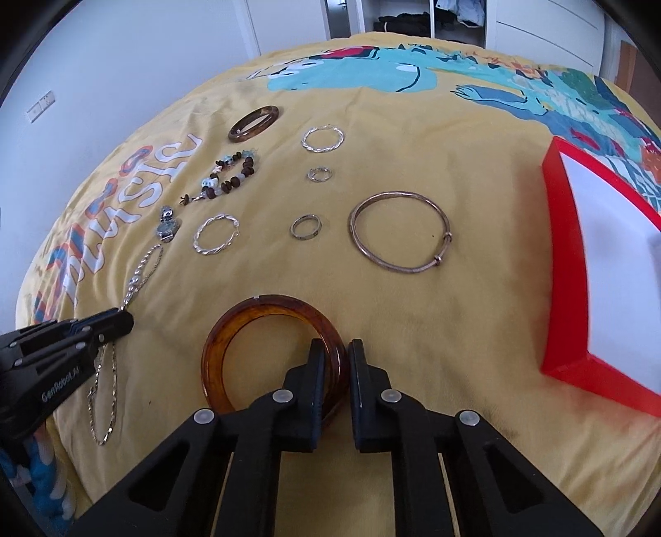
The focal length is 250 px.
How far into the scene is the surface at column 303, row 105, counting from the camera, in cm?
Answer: 27.2 cm
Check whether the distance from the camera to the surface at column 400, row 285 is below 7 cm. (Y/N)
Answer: N
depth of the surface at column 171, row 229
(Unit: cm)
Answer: 18.9 cm
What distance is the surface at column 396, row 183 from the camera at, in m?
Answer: 0.176 m
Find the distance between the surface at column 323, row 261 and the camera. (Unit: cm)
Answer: 14.9 cm
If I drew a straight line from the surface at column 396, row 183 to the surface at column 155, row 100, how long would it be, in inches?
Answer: 69.7 in
